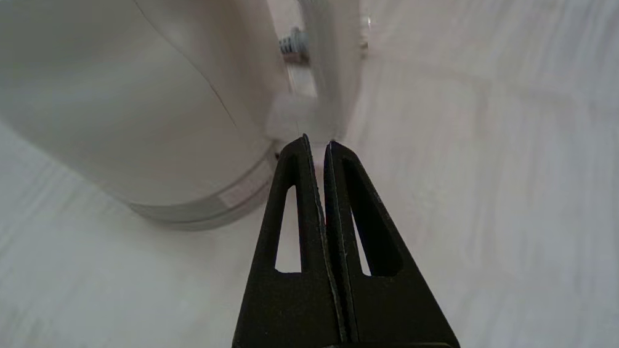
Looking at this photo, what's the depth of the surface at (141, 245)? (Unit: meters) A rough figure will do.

0.27

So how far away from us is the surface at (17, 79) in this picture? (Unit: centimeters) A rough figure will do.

13

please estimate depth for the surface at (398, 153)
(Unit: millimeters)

282

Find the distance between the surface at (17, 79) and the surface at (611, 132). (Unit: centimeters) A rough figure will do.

33

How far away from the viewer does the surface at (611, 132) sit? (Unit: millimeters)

271

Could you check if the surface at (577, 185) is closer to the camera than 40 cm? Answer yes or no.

yes

